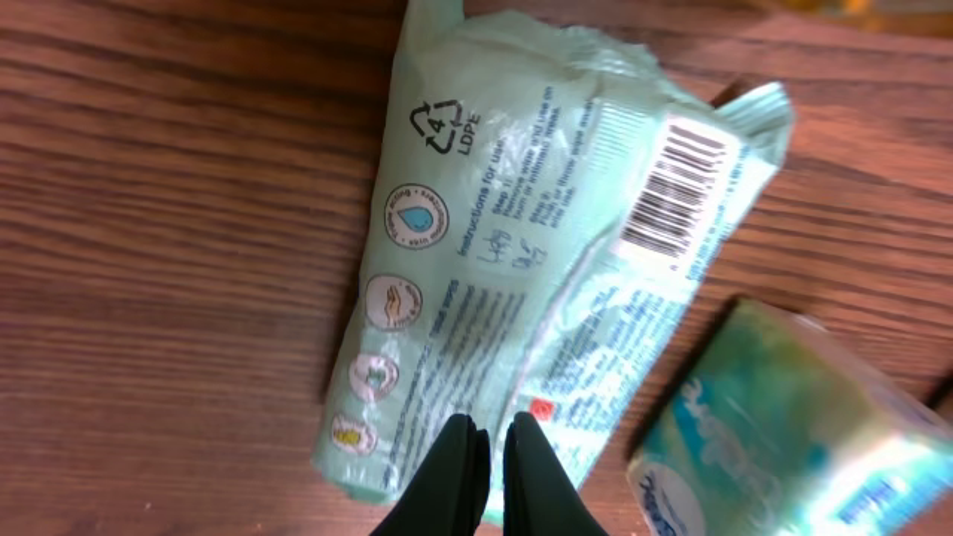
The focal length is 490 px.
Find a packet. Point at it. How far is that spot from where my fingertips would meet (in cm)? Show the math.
Where the fingertips would meet: at (473, 440), depth ≈ 9.5 cm
Packet: at (571, 180), depth ≈ 8.8 cm
Ahead = object depth − fingertip depth = 8.8 − 9.5 = -0.7 cm
Right of the fingertips ≈ 1.8 cm
Down from the fingertips ≈ -5.0 cm
Distance = √(ahead² + right² + down²) = √((-0.7)² + 1.8² + (-5.0)²) = 5.4 cm
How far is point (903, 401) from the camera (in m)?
0.10
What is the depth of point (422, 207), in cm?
9.0
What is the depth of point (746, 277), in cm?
13.2
